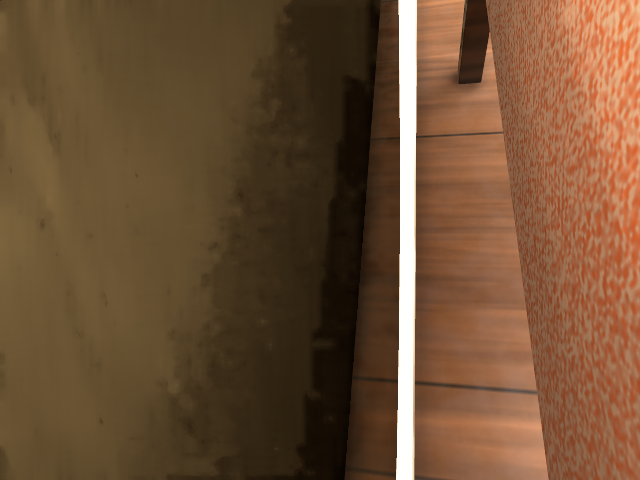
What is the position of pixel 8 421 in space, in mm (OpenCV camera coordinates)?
(-79, 46, 104)

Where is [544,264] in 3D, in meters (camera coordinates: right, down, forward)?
(0.133, 0.015, 0.243)

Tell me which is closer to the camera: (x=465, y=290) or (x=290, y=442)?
(x=290, y=442)

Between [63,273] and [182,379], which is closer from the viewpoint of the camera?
[63,273]

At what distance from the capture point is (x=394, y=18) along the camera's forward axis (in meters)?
1.123

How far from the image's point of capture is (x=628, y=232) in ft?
0.483

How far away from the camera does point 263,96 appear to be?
10.92 inches

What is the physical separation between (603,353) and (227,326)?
17.6 centimetres

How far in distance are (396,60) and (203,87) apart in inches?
37.50

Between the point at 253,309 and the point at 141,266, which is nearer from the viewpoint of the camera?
the point at 141,266

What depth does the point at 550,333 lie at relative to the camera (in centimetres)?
23.2

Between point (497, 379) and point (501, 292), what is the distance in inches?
5.72

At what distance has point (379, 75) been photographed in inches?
40.21

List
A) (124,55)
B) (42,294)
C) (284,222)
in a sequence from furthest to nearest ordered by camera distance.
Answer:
1. (284,222)
2. (124,55)
3. (42,294)

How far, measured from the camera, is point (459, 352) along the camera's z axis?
2.167ft

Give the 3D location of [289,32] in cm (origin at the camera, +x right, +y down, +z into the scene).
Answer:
(-2.5, -16.8, 33.3)

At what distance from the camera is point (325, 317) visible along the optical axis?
18.57 inches

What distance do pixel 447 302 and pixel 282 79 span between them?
515mm

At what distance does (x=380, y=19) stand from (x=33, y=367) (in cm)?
123.2

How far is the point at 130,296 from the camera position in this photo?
149 mm

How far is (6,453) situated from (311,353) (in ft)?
1.045

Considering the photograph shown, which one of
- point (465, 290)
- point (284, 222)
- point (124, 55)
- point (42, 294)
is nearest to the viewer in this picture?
point (42, 294)

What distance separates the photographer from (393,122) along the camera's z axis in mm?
934
